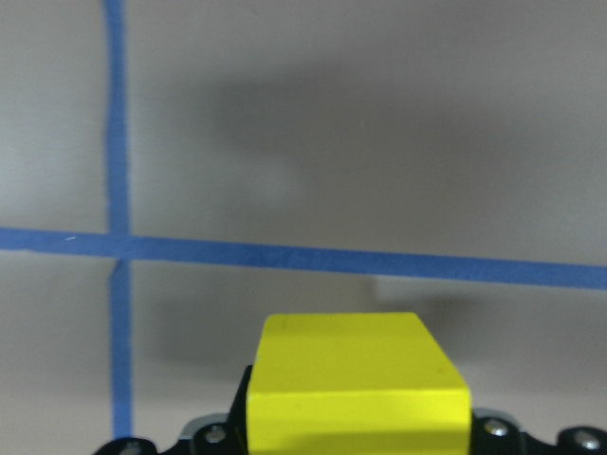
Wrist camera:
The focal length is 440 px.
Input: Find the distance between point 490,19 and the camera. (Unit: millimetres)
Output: 165 mm
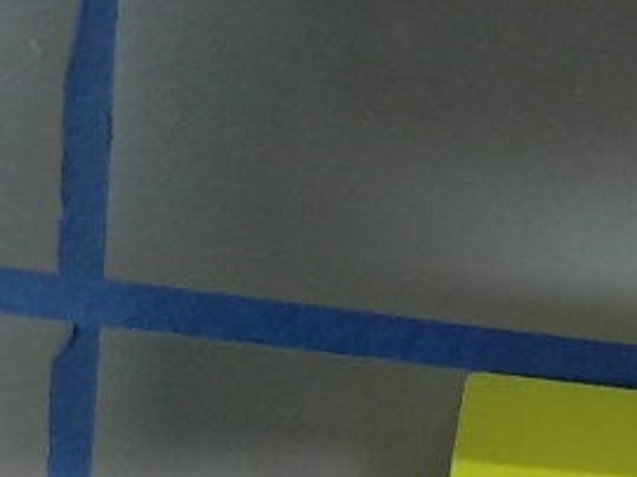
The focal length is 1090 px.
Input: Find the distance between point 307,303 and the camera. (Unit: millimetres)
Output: 232 mm
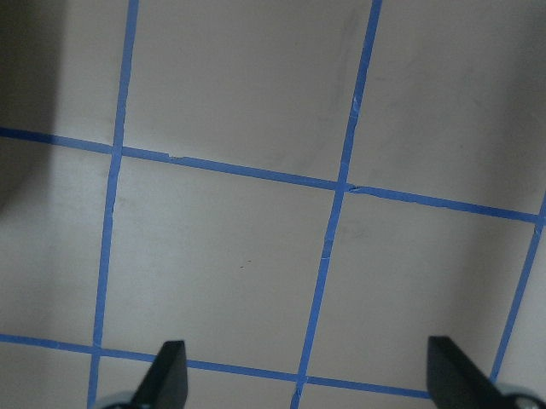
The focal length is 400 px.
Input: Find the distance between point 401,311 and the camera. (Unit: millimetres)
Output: 475 mm
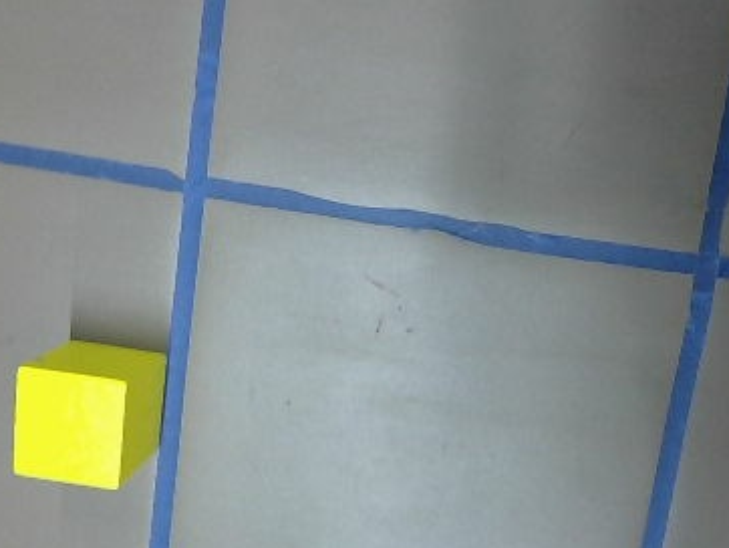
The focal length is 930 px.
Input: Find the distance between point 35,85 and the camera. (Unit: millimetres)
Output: 452 mm
